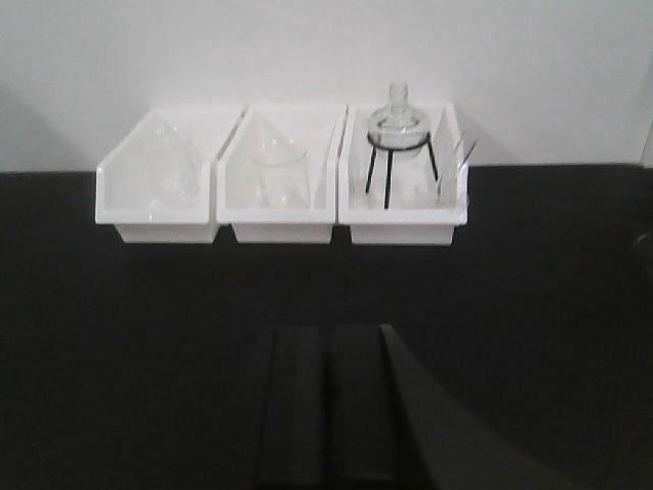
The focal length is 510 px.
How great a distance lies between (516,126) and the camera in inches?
30.04

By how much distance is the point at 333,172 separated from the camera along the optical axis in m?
0.629

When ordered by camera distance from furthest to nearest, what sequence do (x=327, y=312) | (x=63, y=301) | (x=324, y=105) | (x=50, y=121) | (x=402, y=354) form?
(x=50, y=121) → (x=324, y=105) → (x=63, y=301) → (x=327, y=312) → (x=402, y=354)

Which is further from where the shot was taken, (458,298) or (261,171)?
(261,171)

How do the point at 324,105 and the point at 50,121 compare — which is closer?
the point at 324,105

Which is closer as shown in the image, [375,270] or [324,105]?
[375,270]

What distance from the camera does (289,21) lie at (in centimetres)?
69.9

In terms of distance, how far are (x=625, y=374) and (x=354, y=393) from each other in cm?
49.3

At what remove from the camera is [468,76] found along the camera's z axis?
0.723 metres

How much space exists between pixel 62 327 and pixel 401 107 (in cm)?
47.6

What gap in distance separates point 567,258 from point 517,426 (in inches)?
9.98

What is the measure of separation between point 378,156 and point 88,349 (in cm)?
40.7

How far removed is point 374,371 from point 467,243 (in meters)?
0.583

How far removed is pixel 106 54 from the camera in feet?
2.486

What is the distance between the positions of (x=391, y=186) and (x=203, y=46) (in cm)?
35.0

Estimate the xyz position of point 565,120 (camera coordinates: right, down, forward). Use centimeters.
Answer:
(35.3, -18.5, 74.9)

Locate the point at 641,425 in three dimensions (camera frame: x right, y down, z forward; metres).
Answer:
(0.273, 0.157, 0.448)

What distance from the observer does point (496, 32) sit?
26.86 inches

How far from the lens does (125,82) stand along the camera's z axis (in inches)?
30.82

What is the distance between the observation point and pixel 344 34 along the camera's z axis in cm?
70.3

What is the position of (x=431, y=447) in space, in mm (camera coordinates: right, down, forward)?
(15, 29, 74)

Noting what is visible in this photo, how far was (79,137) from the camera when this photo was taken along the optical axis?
854 mm

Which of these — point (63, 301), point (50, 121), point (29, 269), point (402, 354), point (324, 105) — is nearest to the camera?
point (402, 354)
